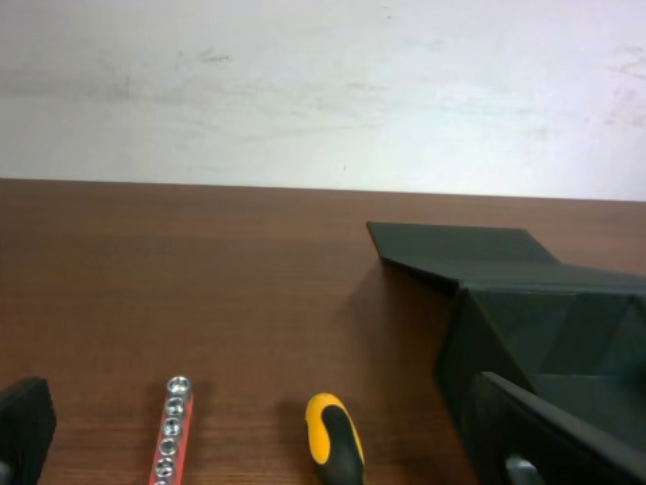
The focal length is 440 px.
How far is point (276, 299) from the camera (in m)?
0.403
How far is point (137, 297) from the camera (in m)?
0.395
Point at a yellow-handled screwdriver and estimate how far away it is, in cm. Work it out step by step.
Location: (334, 439)
Edge pixels: (309, 449), (357, 433)
Apparent size = √((357 - 309)² + (449 - 433)²) = 51 px
True size ≈ 2.8 cm
Depth = focal length × true size / apparent size = 440 × 2.8 / 51 = 24.2 cm
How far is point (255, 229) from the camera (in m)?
0.520
